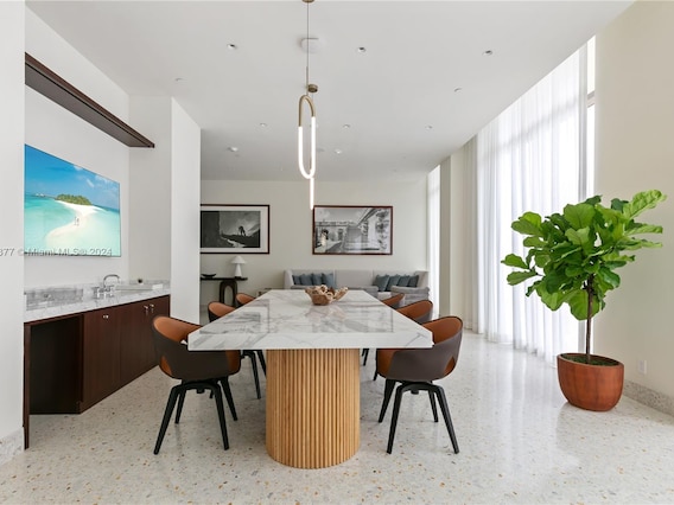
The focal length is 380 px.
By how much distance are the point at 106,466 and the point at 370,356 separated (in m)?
3.06

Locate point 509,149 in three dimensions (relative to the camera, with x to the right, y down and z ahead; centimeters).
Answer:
(234, -139, 511)

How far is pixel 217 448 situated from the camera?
2288 mm

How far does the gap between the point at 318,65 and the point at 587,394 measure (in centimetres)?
356

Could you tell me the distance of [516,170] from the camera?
4.84 metres

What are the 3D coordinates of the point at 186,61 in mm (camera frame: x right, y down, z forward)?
(-1369, -1749, 3466)

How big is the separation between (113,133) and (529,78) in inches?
166

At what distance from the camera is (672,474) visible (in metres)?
2.02

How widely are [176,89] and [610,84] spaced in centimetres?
422

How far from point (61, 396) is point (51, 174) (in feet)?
5.80

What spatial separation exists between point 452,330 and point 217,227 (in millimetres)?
7390

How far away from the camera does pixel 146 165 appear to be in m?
4.32

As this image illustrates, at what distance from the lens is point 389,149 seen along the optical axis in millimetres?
6319

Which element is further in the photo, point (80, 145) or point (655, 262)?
point (80, 145)

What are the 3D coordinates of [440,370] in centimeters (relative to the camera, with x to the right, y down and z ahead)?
(60, 69, 220)

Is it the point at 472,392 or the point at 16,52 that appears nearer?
the point at 16,52

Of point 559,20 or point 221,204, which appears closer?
point 559,20

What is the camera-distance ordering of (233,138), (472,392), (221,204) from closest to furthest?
(472,392) → (233,138) → (221,204)

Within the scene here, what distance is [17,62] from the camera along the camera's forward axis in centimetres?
224

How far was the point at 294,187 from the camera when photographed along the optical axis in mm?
8858

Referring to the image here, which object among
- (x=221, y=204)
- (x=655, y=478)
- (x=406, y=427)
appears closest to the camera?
(x=655, y=478)

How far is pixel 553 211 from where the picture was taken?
3966 millimetres

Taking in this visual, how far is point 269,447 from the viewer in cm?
217
